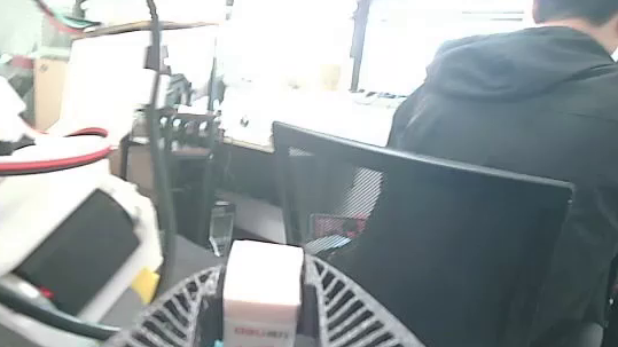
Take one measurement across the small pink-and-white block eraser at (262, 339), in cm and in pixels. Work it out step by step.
Actual span ≈ 1.8 cm
Edges: (223, 334), (293, 343)
Span in pixels = √((293 - 223)² + (343 - 334)²) = 71 px
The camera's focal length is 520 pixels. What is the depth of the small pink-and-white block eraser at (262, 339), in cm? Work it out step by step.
Distance = focal length × actual span / span in pixels = 520 × 1.8 / 71 = 13.2 cm
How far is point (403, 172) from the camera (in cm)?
71.4
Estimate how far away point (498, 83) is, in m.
0.77
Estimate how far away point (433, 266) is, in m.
0.73
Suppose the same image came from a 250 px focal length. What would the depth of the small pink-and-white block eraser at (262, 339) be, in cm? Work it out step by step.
Distance = focal length × actual span / span in pixels = 250 × 1.8 / 71 = 6.3 cm
